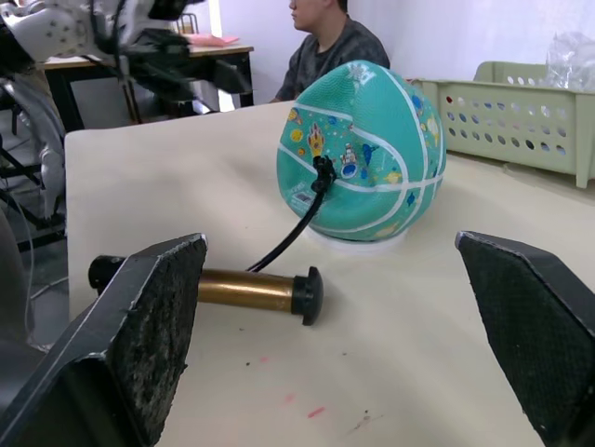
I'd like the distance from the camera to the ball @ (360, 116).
Somewhere near 32.2 centimeters.
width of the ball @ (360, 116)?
Probably around 16.6 centimeters.
